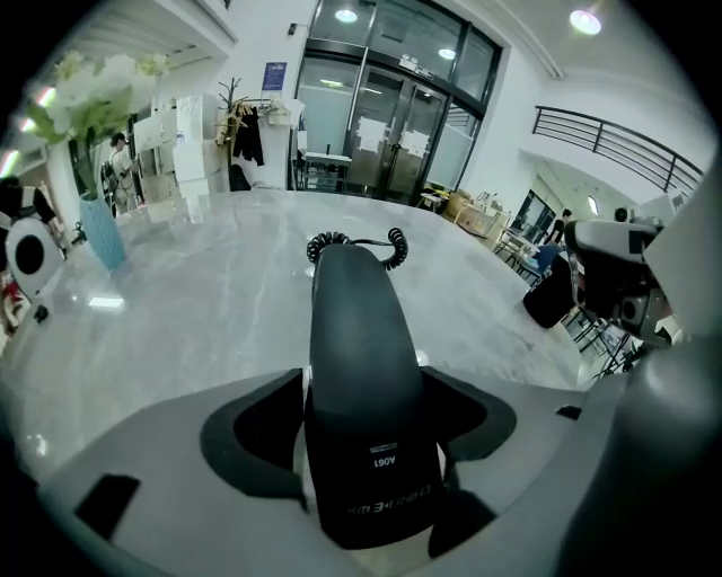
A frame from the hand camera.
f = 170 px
More than 200 centimetres between the camera and pixel (426,206)?
A. Yes B. No
A
From where the camera stands, is pixel (247,357) or pixel (485,198) closer?
A. pixel (485,198) B. pixel (247,357)
B
Work out how far pixel (421,204) is from the camera's viewpoint.
A. 537 centimetres B. 303 centimetres
B
Guess how far pixel (308,174) is from the lens.
A. 374 centimetres B. 564 centimetres C. 248 centimetres
C
Depth estimate for pixel (361,195), please.
A. 294 centimetres B. 50 centimetres C. 90 centimetres D. 163 centimetres
A
If I'm looking through this camera, how far away is pixel (399,179)?
A. 175 centimetres B. 285 centimetres
B
So how far is pixel (421,204) from pixel (308,174)?
A. 103 centimetres B. 50 centimetres C. 214 centimetres
C
